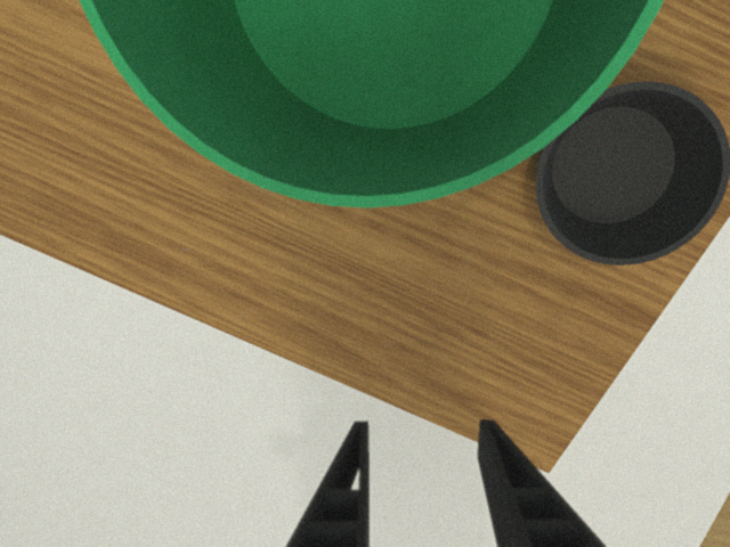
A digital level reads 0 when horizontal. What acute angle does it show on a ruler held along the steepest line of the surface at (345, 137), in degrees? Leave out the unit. 83
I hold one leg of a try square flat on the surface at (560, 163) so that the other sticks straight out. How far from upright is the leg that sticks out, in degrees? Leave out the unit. 1
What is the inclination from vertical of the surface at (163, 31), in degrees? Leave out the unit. 2
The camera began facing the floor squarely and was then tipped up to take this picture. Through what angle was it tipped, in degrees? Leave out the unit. 22
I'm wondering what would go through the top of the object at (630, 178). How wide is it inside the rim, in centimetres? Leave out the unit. 8.3
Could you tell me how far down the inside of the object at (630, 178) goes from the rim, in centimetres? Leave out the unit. 3.1
